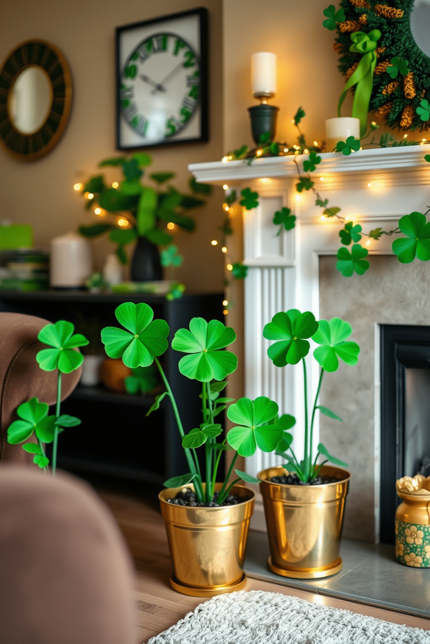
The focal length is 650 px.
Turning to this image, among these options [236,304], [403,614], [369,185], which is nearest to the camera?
[403,614]

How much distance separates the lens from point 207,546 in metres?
1.80

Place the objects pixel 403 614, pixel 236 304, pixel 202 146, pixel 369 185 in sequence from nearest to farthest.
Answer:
1. pixel 403 614
2. pixel 369 185
3. pixel 236 304
4. pixel 202 146

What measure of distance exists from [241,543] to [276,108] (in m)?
1.41

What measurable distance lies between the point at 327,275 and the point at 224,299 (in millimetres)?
587

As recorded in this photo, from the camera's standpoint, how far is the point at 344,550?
2123 mm

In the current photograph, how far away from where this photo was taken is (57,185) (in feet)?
11.0

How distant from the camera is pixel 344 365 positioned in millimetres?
2217

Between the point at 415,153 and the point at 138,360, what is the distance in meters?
0.98

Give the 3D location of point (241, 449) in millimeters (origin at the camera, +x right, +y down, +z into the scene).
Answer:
(70, 338, 1739)

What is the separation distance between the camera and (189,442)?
1.75 m

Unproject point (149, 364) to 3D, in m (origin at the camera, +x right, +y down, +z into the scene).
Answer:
(-0.17, 0.11, 1.72)

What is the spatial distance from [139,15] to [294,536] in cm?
241

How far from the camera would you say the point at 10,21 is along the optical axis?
11.4ft

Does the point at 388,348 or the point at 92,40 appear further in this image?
the point at 92,40

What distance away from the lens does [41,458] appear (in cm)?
182

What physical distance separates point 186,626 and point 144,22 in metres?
2.49

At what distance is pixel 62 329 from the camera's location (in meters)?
1.75

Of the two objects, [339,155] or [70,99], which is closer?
[339,155]

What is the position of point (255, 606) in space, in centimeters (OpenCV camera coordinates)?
(11, 76, 174)

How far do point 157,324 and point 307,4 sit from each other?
127 centimetres

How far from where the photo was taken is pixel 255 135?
2.22 meters

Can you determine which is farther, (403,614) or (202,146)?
(202,146)
